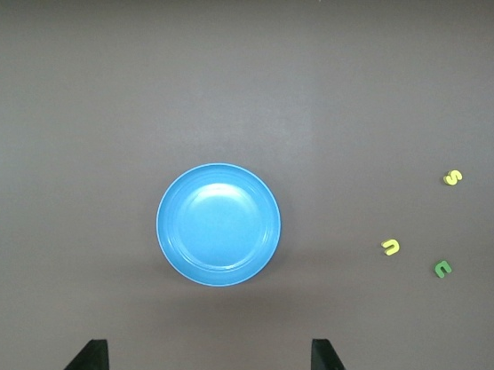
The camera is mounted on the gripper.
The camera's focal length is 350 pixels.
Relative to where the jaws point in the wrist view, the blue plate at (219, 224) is 1.5 centimeters up.
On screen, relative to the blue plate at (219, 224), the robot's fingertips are lower.
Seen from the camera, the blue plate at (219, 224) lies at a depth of 56.7 centimeters.
